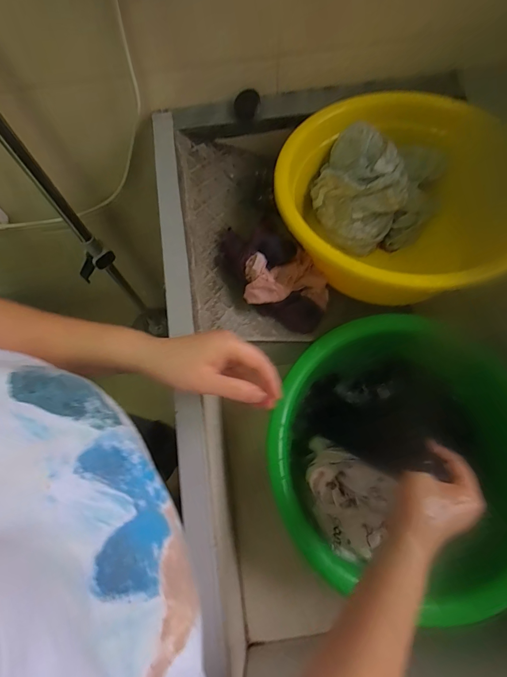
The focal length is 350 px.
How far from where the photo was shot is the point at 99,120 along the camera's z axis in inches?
22.92

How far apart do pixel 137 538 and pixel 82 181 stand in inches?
26.57

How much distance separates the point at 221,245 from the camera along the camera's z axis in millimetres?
493

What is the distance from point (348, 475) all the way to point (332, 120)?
0.511 metres

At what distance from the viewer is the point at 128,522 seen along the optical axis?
23.4cm

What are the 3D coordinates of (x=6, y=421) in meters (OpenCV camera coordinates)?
(-0.140, 0.047, 0.200)

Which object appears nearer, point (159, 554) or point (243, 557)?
point (159, 554)

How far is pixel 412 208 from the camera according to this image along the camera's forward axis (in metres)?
0.552

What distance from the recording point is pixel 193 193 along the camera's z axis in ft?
1.692

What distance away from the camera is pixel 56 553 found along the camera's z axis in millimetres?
181

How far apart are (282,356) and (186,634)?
1.472 feet

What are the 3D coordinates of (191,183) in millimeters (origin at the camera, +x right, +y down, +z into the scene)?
(-92, -229, 520)

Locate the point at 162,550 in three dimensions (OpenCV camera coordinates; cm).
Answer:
(-6.3, 14.6, 24.3)

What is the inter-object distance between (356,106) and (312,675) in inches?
26.84

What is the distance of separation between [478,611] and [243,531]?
1.140 ft

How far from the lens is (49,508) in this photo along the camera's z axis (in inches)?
7.76

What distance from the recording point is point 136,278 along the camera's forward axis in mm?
1069

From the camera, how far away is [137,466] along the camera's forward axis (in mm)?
270

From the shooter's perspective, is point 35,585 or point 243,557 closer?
point 35,585

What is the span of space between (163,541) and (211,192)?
0.466 m

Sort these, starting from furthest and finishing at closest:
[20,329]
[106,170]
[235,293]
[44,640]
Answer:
[106,170]
[235,293]
[20,329]
[44,640]

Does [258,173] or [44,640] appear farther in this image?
[258,173]

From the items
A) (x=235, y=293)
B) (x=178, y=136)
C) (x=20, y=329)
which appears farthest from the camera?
(x=178, y=136)
